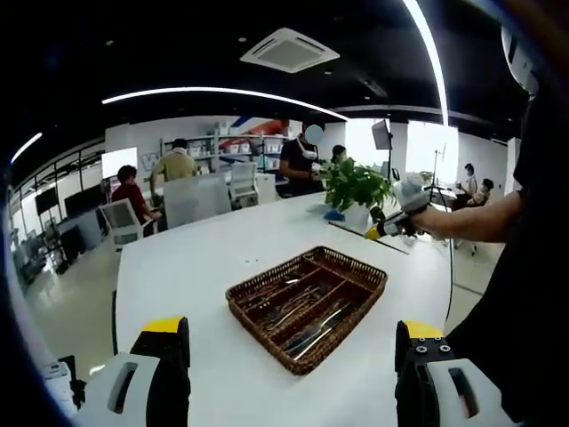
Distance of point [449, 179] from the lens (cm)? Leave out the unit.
311.6

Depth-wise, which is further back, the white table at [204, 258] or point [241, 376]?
white table at [204, 258]

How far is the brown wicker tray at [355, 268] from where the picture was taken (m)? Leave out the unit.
0.528

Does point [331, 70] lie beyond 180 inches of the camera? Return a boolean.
False

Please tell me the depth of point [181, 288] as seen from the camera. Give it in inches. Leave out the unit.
16.4

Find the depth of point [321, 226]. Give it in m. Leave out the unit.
0.867

